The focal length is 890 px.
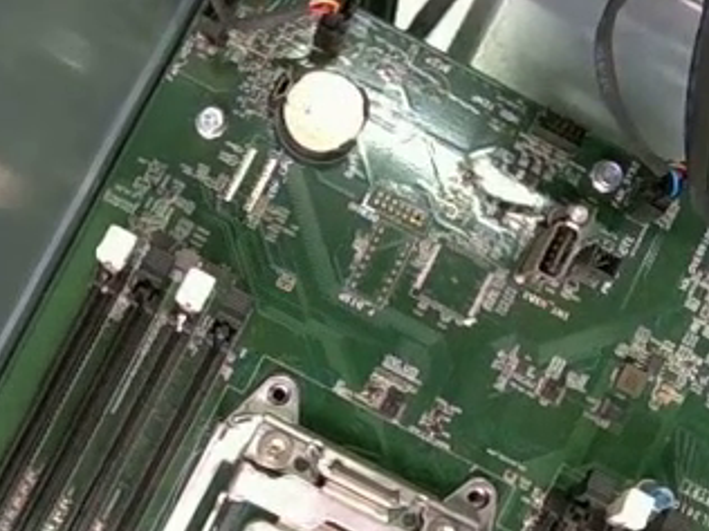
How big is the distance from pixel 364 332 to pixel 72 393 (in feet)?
0.240

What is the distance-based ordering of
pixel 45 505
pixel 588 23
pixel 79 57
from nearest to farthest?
pixel 79 57 → pixel 45 505 → pixel 588 23

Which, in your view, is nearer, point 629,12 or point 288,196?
point 288,196

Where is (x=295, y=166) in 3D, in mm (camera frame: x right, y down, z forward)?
(-15, -24, 226)

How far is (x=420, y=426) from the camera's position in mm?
222

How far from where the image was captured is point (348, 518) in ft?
0.686

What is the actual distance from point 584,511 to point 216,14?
5.86 inches

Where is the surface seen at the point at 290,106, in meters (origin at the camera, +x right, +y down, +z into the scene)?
(-0.016, -0.038, 0.222)

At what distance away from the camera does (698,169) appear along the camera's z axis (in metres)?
0.211

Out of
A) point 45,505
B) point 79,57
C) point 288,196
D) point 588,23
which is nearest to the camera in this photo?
point 79,57

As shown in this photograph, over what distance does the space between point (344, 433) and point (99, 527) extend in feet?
0.211

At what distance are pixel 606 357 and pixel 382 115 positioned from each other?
0.273 feet

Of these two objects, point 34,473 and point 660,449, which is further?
point 660,449

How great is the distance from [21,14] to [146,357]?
9.9 cm

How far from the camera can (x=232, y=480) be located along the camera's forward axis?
0.207 metres

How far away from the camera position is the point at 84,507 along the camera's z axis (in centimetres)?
20.6

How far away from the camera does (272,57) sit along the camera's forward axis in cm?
22.9

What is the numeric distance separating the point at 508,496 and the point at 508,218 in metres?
0.070

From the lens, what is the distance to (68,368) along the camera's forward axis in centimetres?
20.8

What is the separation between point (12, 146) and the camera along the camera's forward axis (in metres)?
0.155

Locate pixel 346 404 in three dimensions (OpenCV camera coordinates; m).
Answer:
(-0.002, 0.035, 0.220)

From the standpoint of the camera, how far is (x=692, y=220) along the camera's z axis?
0.239 m
